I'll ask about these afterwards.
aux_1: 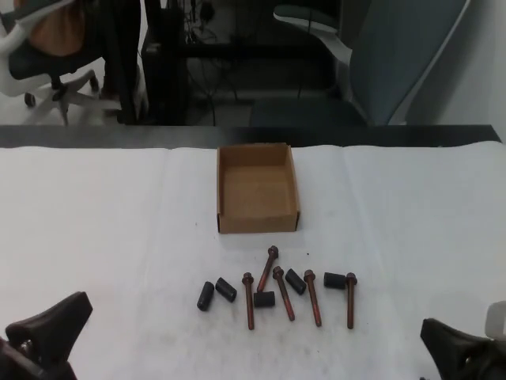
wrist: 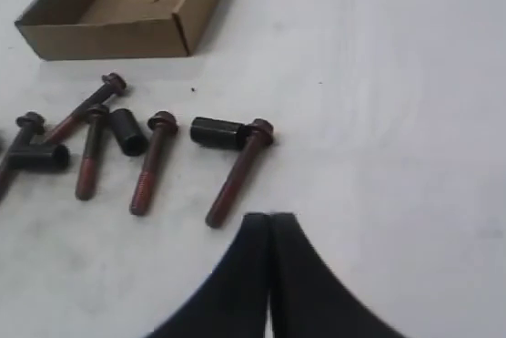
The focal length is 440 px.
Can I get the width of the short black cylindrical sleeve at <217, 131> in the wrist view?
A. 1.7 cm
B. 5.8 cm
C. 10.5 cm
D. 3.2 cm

A

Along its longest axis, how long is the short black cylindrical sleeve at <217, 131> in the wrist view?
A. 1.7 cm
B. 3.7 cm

B

